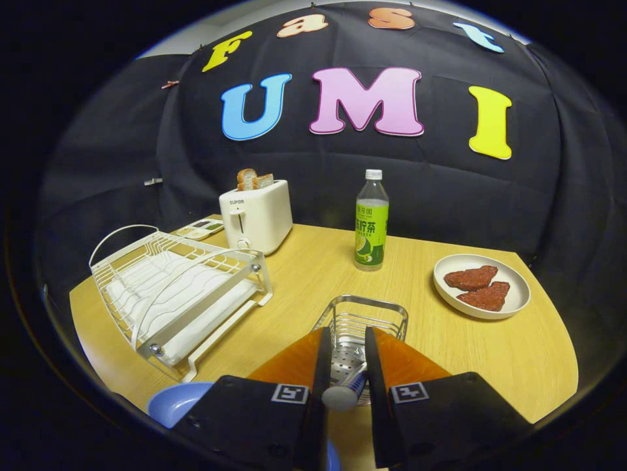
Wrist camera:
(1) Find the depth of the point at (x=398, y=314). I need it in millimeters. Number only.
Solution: 277
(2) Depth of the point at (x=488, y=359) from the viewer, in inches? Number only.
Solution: 6.1
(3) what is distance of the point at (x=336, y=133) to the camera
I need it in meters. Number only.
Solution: 0.564
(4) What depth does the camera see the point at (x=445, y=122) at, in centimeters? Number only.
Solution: 44.3
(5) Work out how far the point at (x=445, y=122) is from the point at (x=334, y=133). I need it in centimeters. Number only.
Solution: 33.2
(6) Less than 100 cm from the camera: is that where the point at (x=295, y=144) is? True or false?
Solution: True.
